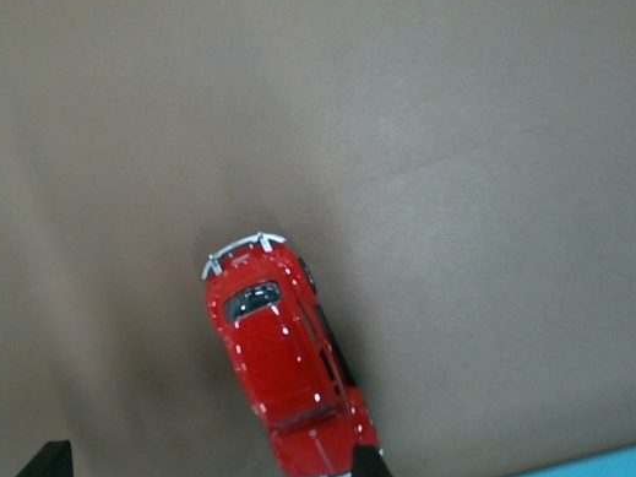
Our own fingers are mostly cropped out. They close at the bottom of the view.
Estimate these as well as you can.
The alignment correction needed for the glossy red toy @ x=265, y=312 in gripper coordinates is 0.7in to the right and 1.8in up.
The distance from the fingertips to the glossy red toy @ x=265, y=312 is 2.2in.
